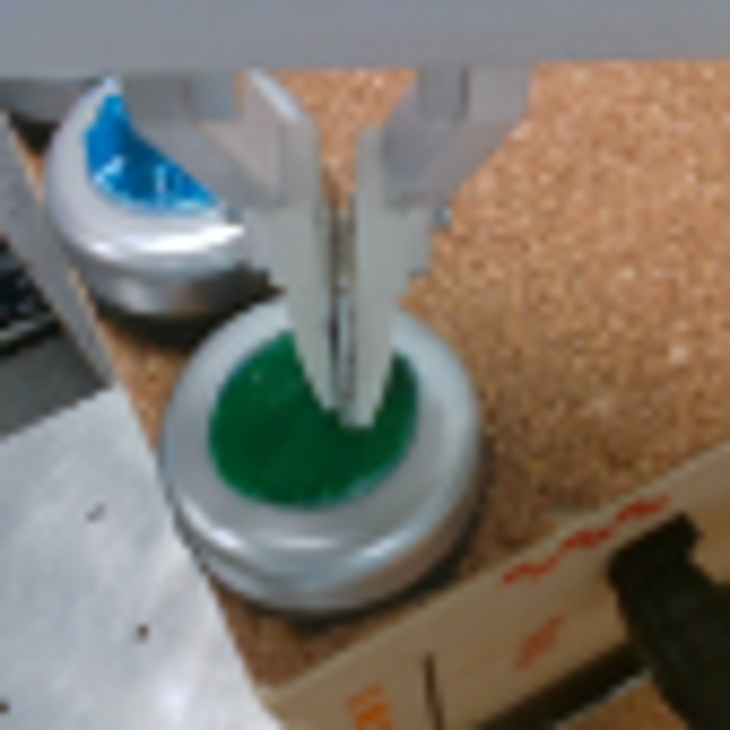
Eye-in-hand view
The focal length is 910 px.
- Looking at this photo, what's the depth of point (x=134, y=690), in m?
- 0.489 meters
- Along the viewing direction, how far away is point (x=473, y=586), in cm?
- 20.4 centimeters
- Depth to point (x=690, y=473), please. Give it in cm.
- 21.7 centimeters
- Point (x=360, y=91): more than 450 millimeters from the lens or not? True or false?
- false
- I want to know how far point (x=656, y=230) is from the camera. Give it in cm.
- 23.7 centimeters
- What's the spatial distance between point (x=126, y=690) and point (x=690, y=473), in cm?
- 37.2 centimeters
